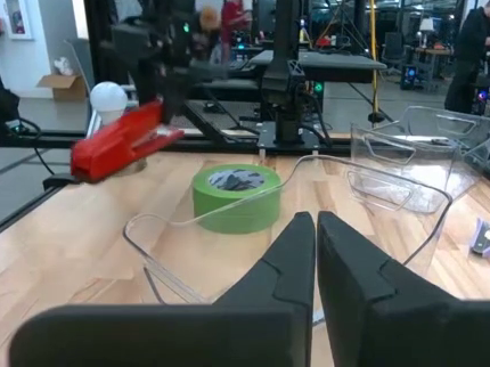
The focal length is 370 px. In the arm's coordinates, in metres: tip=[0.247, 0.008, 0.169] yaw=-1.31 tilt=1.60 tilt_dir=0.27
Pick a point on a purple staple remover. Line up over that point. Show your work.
Purple staple remover: pixel (486, 245)
Going straight down, the gripper lands: below the picture
Gap right in the picture ≈ 0.238 m
Gap up in the picture ≈ 0.285 m
Picture right, in the arm's axes = (cos(yaw), sin(yaw)) = (cos(-1.31), sin(-1.31)) = (0.258, -0.966)
Picture up, in the arm's axes = (-sin(yaw), cos(yaw)) = (0.966, 0.258)
Move = gap right × picture right + gap up × picture up = 0.238 × (0.258, -0.966) + 0.285 × (0.966, 0.258) = (0.337, -0.156) m
Target = tip + move = (0.247, 0.008) + (0.337, -0.156) = (0.584, -0.148) m
Length of the move = √(0.337² + (-0.156)²) = 0.371 m
Already lined up (within 0.02 m)? 0.371 ≥ 0.02, so no
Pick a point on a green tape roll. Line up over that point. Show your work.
Green tape roll: pixel (225, 184)
Going straight down, the gripper lands: below the picture
Gap right in the picture ≈ -0.083 m
Gap up in the picture ≈ 0.368 m
Picture right, in the arm's axes = (cos(yaw), sin(yaw)) = (cos(-1.31), sin(-1.31)) = (0.258, -0.966)
Picture up, in the arm's axes = (-sin(yaw), cos(yaw)) = (0.966, 0.258)
Move = gap right × picture right + gap up × picture up = -0.083 × (0.258, -0.966) + 0.368 × (0.966, 0.258) = (0.334, 0.175) m
Target = tip + move = (0.247, 0.008) + (0.334, 0.175) = (0.581, 0.183) m
Length of the move = √(0.334² + 0.175²) = 0.377 m
Already lined up (within 0.02 m)? 0.377 ≥ 0.02, so no
